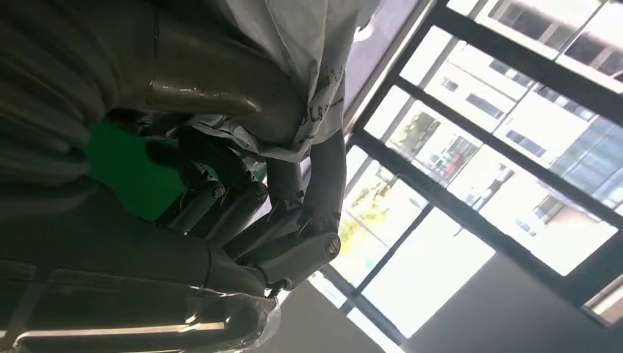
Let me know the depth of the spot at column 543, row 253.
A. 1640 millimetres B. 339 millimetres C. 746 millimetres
A
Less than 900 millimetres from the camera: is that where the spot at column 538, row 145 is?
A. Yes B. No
B
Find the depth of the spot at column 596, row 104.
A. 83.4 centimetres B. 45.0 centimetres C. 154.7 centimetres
C
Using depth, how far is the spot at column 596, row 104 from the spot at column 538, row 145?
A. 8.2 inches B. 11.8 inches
B
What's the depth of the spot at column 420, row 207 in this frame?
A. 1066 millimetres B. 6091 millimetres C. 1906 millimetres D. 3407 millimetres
C
